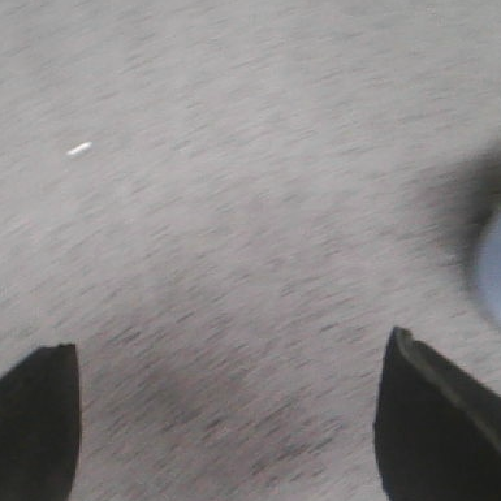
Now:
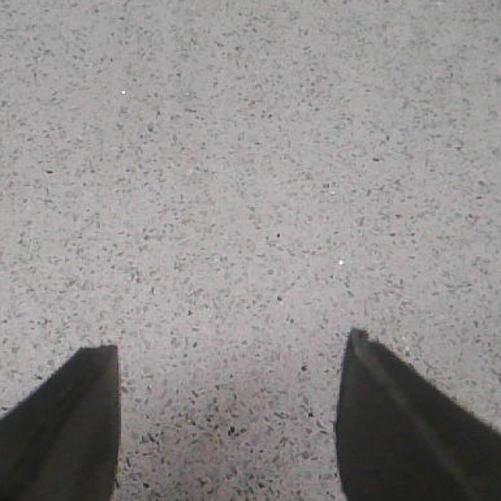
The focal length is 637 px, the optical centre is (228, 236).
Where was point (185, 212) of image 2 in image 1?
out of view
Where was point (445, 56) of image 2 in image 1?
[323, 212]
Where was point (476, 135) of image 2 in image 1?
[371, 320]
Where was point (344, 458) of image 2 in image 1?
on the gripper
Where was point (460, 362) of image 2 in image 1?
out of view
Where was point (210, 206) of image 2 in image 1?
hidden
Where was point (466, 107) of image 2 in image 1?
[355, 281]
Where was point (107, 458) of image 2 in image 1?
on the gripper
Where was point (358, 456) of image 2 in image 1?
on the gripper
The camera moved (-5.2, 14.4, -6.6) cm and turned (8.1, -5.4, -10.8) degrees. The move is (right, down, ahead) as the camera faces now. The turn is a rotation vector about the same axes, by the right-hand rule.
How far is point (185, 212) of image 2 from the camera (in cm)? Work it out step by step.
Same point in image 1: out of view, so can't triangulate
Depth ≈ 30.6 cm
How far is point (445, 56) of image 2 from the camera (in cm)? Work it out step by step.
Same point in image 1: (323, 212)
Lens distortion: small
Corrected for the turn = (323, 212) rotated by (-8.1, 5.4, 10.8) degrees = (380, 327)
Parallax in y = 327 - 56 = 271 px
Pixels from centre = 327 - 236 = 91 px
Depth = (focal length · move down - pixels from centre · move ahead) / parallax = (637 · 14.4 - 91 · (-6.6)) / 271 = (9172.8 - (-600.6)) / 271 = 9773.4 / 271 = 36.1 cm
